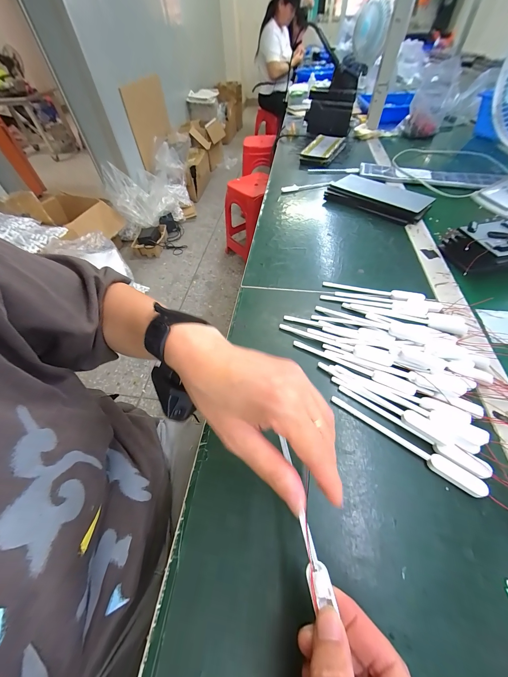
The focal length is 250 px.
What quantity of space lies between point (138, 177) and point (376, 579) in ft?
7.664

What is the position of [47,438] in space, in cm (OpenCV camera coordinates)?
(-16.5, 8.1, 19.7)

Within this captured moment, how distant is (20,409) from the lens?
0.629 feet

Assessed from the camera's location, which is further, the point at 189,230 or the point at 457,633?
the point at 189,230

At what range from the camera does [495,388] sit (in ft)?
0.880

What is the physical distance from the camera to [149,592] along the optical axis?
0.312 m

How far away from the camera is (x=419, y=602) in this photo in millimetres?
182

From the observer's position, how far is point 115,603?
24.1cm

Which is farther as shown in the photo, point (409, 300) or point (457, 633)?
point (409, 300)

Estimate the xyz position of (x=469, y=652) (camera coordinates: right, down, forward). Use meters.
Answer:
(0.147, 0.214, 0.167)

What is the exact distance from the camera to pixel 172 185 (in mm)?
1821

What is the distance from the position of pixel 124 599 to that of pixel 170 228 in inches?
74.94

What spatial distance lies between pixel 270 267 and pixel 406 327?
0.229 meters

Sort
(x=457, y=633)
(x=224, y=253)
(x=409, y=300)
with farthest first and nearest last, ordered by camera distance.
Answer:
(x=224, y=253), (x=409, y=300), (x=457, y=633)

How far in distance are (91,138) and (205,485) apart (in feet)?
6.754

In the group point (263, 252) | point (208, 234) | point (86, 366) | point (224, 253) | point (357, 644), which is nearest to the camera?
point (357, 644)

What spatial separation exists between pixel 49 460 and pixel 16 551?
0.056m

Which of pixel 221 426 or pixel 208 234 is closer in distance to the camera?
pixel 221 426

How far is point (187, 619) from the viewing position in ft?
0.595

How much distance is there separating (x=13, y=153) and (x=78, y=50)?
1.154 metres

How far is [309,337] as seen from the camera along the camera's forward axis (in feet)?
1.071

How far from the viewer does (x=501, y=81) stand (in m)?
0.449

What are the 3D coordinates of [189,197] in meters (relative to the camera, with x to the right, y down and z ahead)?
(-0.505, -1.101, 1.910)
